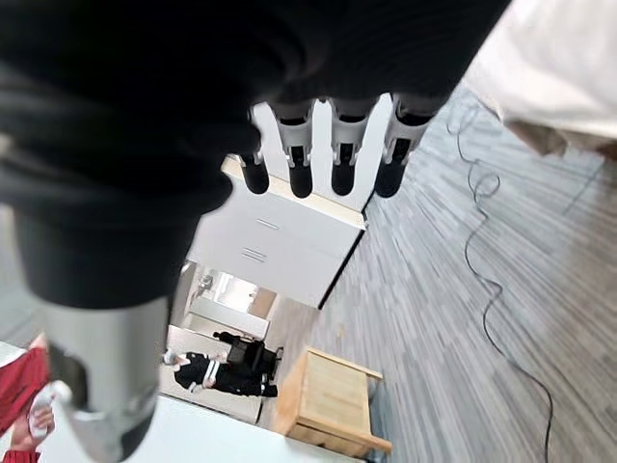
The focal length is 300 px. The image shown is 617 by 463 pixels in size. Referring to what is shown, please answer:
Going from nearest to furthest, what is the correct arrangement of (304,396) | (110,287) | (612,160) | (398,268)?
(110,287) → (612,160) → (304,396) → (398,268)

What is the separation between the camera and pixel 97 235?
0.064 meters

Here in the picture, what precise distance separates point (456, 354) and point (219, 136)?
3.876ft

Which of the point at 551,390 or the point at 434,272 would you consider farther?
the point at 434,272

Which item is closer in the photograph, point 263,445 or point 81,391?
point 81,391

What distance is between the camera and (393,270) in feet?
5.717

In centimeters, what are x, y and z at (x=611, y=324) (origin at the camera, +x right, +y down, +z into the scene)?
(66.0, 16.4, 62.5)

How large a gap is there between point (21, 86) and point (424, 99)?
0.103 meters

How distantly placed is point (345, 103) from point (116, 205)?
0.096 meters

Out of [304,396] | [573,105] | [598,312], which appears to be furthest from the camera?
[304,396]

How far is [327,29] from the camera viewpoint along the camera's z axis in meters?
0.068

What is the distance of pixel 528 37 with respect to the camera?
337mm

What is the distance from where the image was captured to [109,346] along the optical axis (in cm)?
7.8

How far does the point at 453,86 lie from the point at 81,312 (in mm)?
120

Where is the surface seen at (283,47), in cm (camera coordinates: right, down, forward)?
(-0.2, -4.2, 6.5)

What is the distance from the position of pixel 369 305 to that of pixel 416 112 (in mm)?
1881

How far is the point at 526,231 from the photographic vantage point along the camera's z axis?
0.945m

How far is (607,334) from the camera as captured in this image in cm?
62.5

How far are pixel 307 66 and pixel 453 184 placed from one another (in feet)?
5.313

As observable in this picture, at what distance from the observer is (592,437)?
0.578m

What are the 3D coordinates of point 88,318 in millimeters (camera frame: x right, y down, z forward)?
(-49, 17, 73)

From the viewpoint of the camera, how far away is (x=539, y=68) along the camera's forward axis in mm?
355

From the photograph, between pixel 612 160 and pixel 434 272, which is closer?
pixel 612 160
